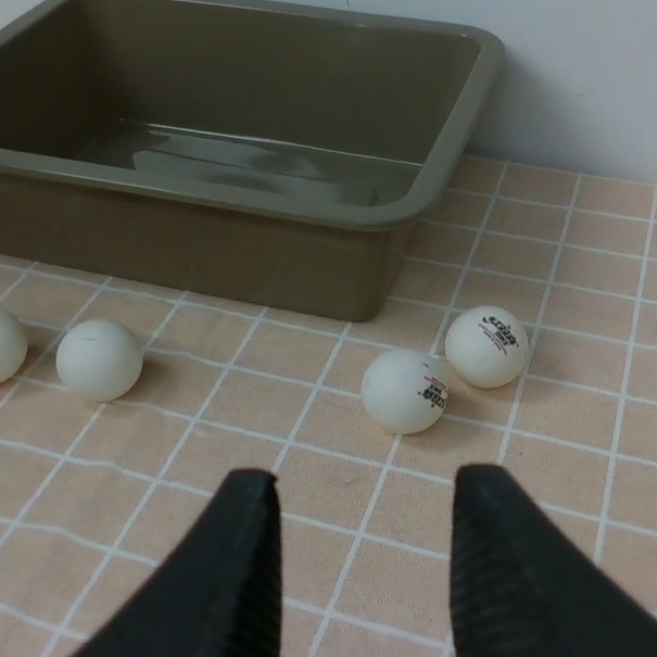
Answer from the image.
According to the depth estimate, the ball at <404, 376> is 444 mm from the camera.
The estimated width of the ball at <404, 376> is 39 mm.
